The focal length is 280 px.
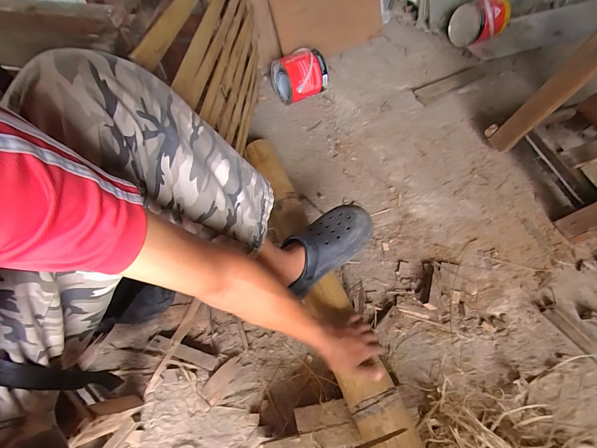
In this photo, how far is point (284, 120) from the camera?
1.030m

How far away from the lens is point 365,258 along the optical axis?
80.4cm

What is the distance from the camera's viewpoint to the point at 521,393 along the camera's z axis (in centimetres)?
63.0

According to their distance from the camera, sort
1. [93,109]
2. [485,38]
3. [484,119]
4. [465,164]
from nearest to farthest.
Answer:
[93,109], [465,164], [484,119], [485,38]

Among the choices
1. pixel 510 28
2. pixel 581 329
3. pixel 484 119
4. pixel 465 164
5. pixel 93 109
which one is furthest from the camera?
pixel 510 28

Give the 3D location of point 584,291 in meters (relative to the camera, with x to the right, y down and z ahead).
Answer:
(0.740, 0.174, 0.729)

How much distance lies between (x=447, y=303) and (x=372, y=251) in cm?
23.0

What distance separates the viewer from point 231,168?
0.408 meters

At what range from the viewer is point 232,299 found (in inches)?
13.95

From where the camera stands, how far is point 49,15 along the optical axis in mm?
306

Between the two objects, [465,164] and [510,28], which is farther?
[510,28]

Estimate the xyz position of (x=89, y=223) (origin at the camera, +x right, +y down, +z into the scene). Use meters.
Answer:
(-0.156, 0.000, 0.210)

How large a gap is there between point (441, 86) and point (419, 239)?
0.691m

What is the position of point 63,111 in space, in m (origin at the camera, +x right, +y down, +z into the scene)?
(-0.210, -0.101, 0.251)

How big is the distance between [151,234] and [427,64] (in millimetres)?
1345

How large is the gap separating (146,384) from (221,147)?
58.5 cm

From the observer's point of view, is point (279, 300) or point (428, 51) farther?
point (428, 51)

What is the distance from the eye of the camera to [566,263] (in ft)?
2.513

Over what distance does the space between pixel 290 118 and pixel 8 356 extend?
0.946m

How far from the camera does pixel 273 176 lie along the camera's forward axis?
2.576 ft

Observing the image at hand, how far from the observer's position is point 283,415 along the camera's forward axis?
61.2cm

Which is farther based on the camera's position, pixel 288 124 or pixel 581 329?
pixel 288 124

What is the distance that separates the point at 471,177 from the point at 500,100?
1.491 feet
